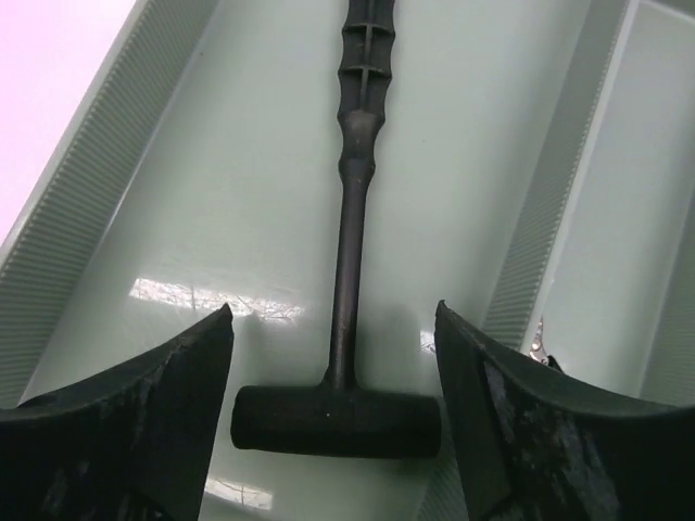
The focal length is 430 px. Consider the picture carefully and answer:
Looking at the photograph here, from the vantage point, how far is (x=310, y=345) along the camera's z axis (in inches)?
6.60

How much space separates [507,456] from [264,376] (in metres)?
0.106

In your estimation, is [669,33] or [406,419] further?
[669,33]

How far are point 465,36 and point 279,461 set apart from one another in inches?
7.83

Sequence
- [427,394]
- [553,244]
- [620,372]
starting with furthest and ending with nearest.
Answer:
[620,372] → [427,394] → [553,244]

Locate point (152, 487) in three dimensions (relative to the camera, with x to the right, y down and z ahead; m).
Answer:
(-0.041, 0.047, 0.088)

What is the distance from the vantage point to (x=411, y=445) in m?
0.147

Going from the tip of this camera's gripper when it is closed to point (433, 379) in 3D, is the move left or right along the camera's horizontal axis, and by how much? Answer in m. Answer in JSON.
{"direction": "right", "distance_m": 0.039}

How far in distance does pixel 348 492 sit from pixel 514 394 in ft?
0.364

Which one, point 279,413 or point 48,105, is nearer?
point 279,413

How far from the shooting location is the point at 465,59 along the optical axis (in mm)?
191

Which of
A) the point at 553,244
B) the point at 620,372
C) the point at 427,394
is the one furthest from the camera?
the point at 620,372

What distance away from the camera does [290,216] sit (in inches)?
6.95

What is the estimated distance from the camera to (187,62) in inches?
7.01

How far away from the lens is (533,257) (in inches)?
5.99

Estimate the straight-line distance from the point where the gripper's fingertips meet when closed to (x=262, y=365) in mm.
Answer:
39

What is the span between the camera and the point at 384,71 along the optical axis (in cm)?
17.5

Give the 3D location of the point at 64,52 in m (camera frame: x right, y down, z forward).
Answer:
(-0.172, -0.127, 0.254)

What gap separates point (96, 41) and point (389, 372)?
261mm

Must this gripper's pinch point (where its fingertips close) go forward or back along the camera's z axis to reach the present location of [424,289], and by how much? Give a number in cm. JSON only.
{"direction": "forward", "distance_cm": 2.6}

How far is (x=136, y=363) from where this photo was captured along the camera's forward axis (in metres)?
0.098

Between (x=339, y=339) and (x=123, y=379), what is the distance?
3.28 inches

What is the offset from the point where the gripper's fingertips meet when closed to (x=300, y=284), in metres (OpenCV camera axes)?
(-0.014, -0.011, 0.023)

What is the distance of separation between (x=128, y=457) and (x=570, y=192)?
5.75 inches

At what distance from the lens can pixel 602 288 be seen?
0.807 ft

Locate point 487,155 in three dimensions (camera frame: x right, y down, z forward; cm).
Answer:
(5.9, -4.7, 18.5)

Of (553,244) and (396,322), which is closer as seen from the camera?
(553,244)
